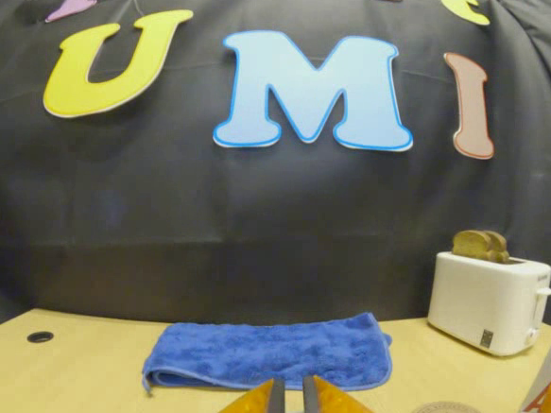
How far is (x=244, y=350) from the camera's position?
0.401 m

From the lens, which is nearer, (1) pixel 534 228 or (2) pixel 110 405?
(2) pixel 110 405

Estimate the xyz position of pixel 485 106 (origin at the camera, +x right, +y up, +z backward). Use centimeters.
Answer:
(51.4, 31.0, -58.0)

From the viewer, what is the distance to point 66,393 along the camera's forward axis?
9.74 inches

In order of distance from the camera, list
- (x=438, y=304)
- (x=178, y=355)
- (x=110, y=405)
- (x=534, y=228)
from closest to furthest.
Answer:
(x=110, y=405), (x=178, y=355), (x=438, y=304), (x=534, y=228)

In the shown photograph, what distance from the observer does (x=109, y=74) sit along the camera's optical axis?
0.534m

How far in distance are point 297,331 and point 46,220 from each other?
0.579 metres

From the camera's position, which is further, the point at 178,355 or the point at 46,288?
the point at 46,288

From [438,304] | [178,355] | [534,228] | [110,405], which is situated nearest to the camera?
[110,405]

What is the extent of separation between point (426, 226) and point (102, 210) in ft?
2.202

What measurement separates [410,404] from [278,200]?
444 millimetres

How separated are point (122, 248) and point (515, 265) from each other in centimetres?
71.9

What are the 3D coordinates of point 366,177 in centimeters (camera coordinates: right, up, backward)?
(17.7, 6.9, -56.9)

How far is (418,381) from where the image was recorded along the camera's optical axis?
0.315 metres

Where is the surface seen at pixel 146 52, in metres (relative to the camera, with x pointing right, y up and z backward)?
(-0.288, 0.404, -0.546)

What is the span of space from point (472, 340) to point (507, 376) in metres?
0.118

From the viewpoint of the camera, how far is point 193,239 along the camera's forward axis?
0.553m

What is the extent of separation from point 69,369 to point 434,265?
2.395 ft

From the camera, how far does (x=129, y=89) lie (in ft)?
1.735

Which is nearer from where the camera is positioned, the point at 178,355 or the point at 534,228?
the point at 178,355

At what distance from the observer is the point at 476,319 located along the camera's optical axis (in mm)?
387

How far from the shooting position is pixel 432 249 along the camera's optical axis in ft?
1.882

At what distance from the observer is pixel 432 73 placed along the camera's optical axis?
583 millimetres
